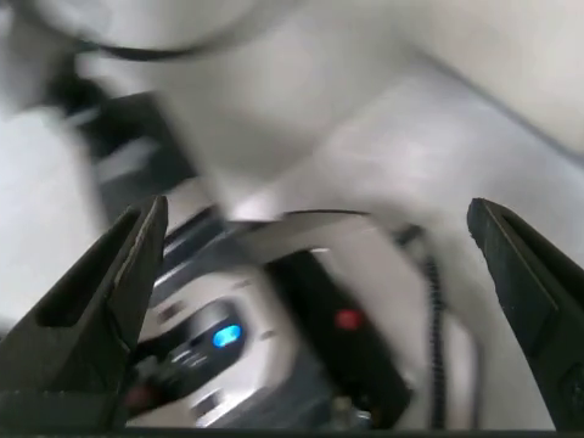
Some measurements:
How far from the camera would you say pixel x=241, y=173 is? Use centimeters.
95.5
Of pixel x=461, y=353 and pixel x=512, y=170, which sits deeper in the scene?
pixel x=512, y=170
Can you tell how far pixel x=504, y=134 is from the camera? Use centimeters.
80.0
